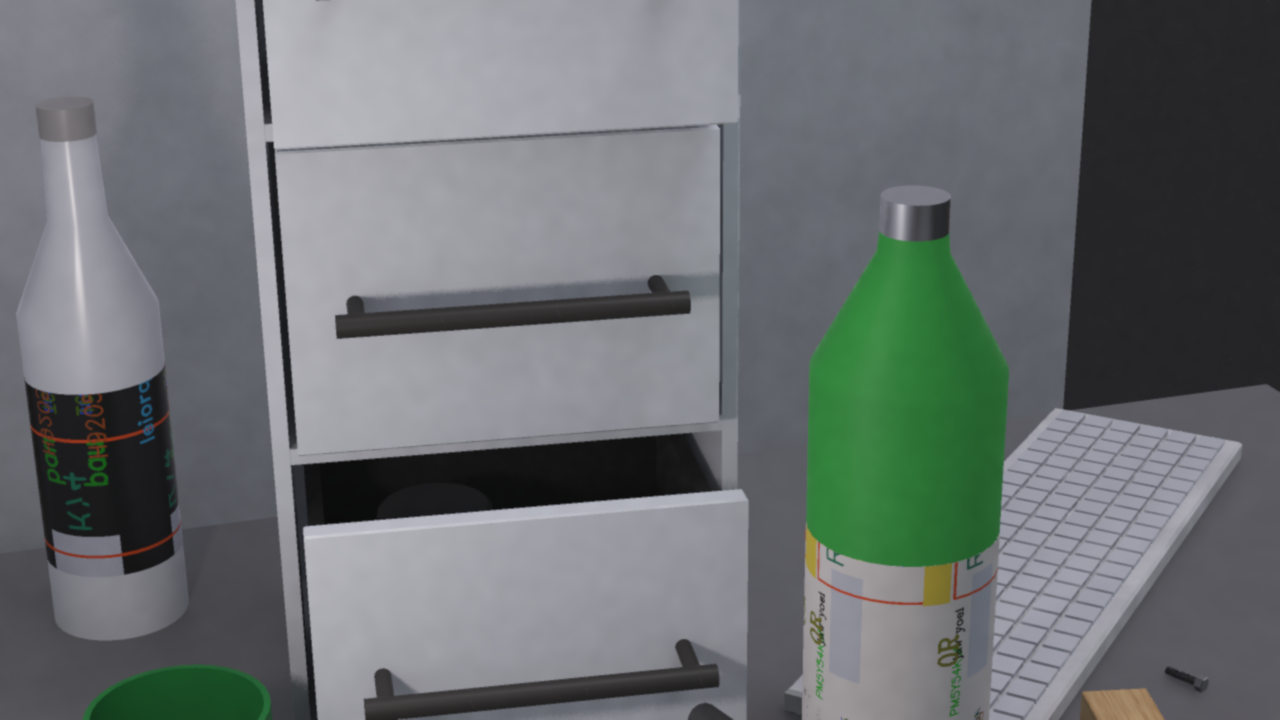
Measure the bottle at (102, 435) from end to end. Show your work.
Physical size ~ 30.6 cm
Edge pixels: (61, 97), (128, 638)
Size in the image = sqrt((128 - 61)**2 + (638 - 97)**2) = 545 px
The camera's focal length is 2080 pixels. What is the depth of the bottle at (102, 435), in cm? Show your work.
Depth = focal length * physical size / size in the image = 2080 * 30.6 / 545 = 116.8 cm
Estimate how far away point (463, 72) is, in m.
0.899
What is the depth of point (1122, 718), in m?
1.021
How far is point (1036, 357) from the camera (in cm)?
182.6
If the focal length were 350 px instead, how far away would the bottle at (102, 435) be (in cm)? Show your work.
Depth = focal length * physical size / size in the image = 350 * 30.6 / 545 = 19.7 cm
